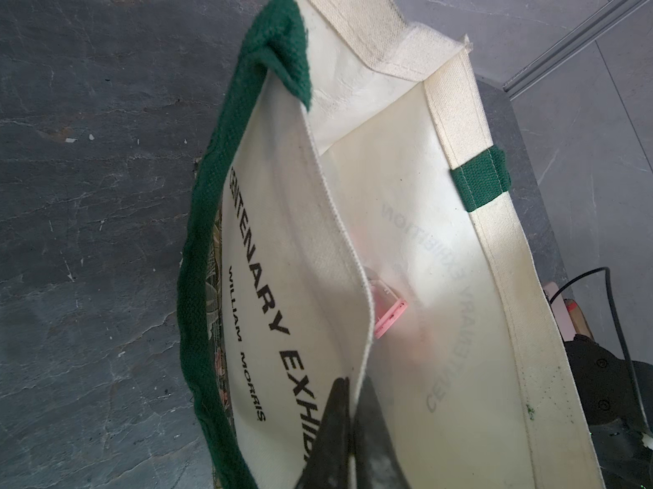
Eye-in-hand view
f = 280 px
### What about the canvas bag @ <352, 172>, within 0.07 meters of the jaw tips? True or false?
false

